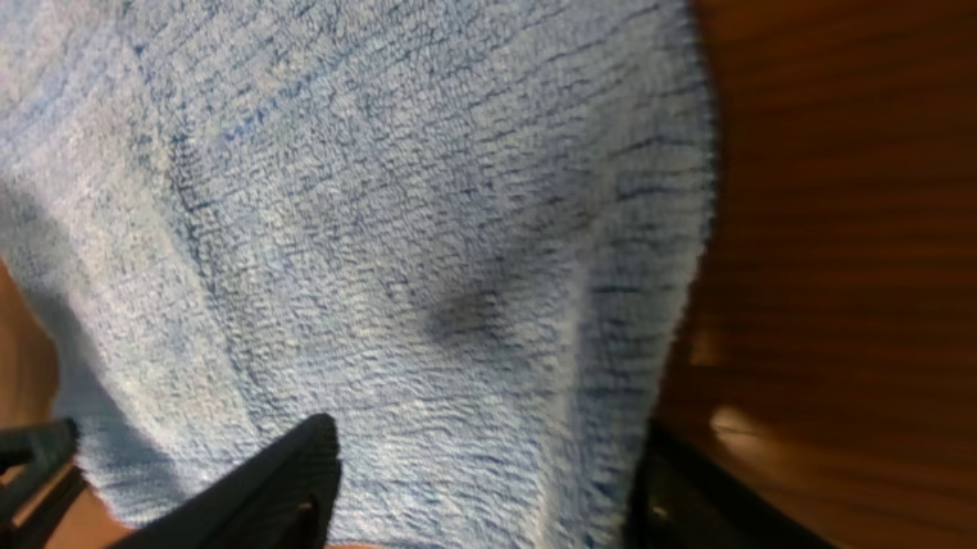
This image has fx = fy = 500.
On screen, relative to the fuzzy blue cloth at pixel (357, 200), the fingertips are lower.
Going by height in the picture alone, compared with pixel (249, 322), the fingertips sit lower.
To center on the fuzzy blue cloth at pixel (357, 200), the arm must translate left.
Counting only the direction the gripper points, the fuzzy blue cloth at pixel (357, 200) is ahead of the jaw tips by 0.04 m.
